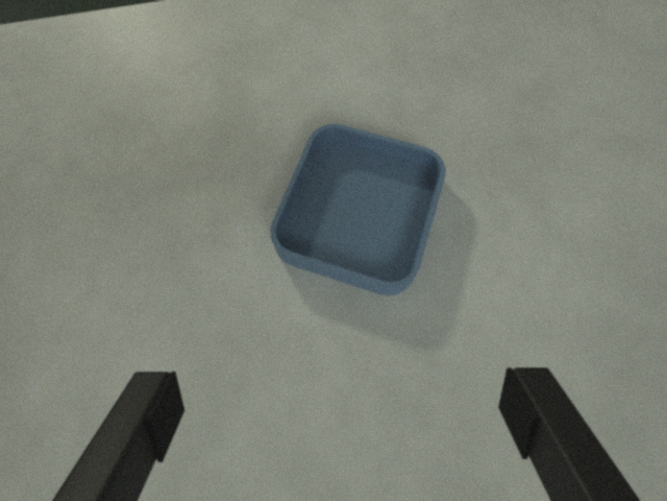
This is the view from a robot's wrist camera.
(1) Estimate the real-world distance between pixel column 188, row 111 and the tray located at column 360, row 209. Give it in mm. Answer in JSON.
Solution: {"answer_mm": 162}
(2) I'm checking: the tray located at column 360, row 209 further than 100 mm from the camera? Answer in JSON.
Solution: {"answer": true}
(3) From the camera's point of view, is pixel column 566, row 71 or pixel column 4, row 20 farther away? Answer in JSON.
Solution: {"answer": "pixel column 4, row 20"}
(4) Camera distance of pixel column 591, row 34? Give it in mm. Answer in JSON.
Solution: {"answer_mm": 343}
